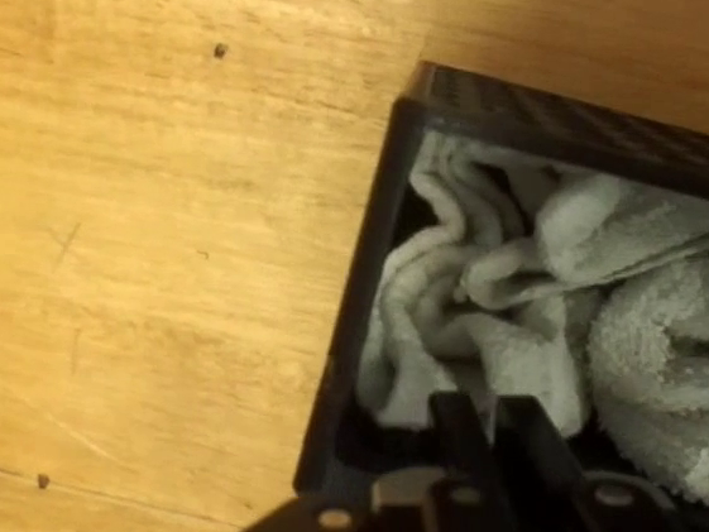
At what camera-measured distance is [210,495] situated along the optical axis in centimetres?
33.1

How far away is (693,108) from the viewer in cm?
28.1

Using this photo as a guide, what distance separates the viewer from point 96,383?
1.062 feet

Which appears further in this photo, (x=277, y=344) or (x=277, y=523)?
(x=277, y=344)

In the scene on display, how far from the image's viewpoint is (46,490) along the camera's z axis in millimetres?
338

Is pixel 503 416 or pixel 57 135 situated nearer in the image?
pixel 503 416

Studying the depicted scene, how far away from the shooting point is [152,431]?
32.6 cm

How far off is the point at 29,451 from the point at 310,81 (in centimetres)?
17.0

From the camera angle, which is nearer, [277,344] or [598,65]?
[598,65]

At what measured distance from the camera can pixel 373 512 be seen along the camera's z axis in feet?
0.417

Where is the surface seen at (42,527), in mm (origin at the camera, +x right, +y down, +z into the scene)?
(-118, 99, 342)

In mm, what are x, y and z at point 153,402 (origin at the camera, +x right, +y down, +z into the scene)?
(-71, 48, 323)

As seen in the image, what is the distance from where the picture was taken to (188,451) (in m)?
0.327

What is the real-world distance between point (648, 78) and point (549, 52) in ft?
0.099

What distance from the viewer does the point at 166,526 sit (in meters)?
0.336

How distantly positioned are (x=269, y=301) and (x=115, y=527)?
0.361ft

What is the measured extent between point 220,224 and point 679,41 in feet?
0.489
